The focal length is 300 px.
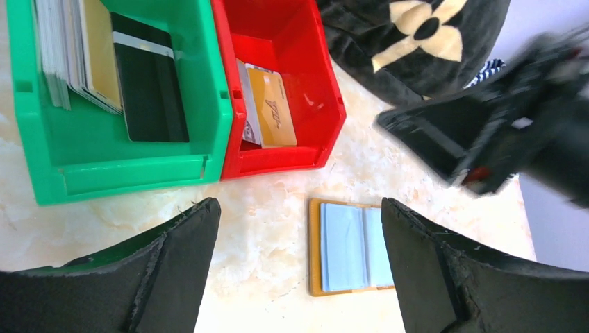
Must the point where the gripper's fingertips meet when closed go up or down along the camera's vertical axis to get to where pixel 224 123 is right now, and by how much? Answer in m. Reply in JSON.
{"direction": "up", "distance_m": 0.051}

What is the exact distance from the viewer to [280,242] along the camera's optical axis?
0.308 m

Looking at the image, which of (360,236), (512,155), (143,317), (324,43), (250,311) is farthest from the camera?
(360,236)

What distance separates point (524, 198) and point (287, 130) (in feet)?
2.329

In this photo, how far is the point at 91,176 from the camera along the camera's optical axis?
202 mm

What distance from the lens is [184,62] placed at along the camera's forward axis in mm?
260

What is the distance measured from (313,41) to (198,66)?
0.124 m

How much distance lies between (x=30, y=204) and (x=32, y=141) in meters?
0.066

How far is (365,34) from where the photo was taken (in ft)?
1.297

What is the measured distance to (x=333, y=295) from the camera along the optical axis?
12.93 inches

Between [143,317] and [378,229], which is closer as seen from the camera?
[143,317]

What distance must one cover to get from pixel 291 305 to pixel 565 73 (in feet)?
0.905

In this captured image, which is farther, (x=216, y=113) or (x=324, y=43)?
(x=324, y=43)

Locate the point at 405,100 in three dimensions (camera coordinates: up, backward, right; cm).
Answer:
(10.6, -47.7, 16.9)

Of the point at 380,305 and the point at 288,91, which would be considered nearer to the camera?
the point at 288,91

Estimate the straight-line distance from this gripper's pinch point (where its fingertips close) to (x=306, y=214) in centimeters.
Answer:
18.9

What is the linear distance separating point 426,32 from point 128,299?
43.4cm

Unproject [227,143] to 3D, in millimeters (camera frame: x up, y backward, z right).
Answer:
(18, -236, -57)

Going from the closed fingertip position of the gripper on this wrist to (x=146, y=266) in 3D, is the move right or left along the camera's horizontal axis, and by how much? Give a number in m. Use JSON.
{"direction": "left", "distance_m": 0.040}

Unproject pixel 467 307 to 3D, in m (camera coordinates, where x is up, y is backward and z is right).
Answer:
(-0.035, -0.074, 0.042)

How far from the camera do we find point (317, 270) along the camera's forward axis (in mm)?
318

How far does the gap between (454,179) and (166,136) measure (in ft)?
0.746

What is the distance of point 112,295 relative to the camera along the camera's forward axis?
6.4cm

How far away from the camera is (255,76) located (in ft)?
1.062

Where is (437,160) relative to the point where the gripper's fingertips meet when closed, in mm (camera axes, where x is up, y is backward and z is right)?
(23, -63, 98)

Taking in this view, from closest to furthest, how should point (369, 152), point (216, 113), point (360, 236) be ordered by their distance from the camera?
point (216, 113) → point (360, 236) → point (369, 152)

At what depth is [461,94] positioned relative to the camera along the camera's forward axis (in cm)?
18.7
